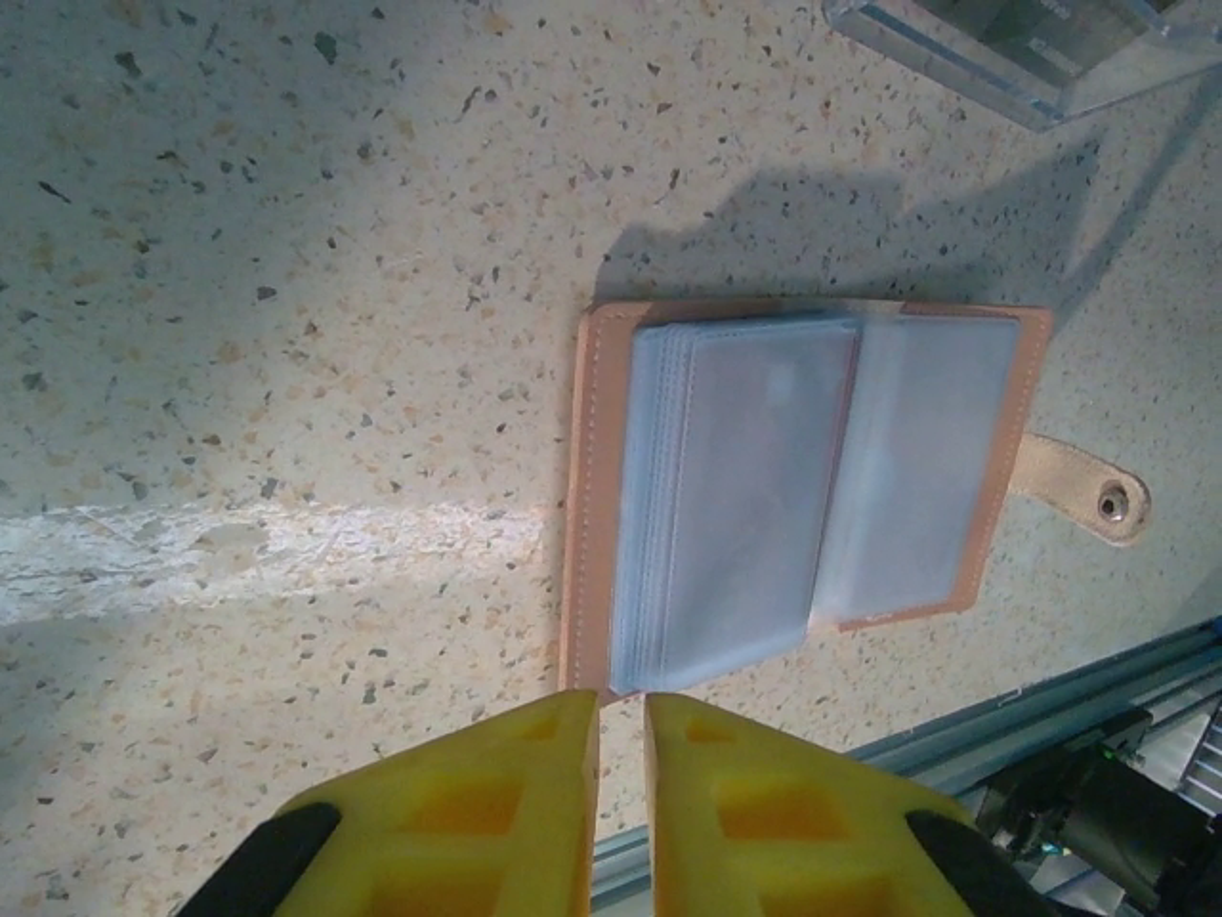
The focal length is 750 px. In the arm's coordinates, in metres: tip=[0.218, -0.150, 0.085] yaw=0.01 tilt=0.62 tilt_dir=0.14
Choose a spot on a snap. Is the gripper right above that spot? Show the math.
Snap: pixel (1114, 501)
Spot straight below the gripper: (406, 508)
Gap right in the picture ≈ 0.190 m
Gap up in the picture ≈ -0.029 m
Picture right, in the arm's axes = (cos(yaw), sin(yaw)) = (cos(0.01), sin(0.01)) = (1.000, 0.010)
Picture up, in the arm's axes = (-sin(yaw), cos(yaw)) = (-0.010, 1.000)
Move = gap right * picture right + gap up * picture up = 0.190 * (1.000, 0.010) + (-0.029) * (-0.010, 1.000) = (0.190, -0.027) m
Target = tip + move = (0.218, -0.150) + (0.190, -0.027) = (0.408, -0.177) m
Distance to move = sqrt(0.190^2 + (-0.027)^2) = 0.192 m
Lined up (within 0.02 m)? 0.192 >= 0.02, so no
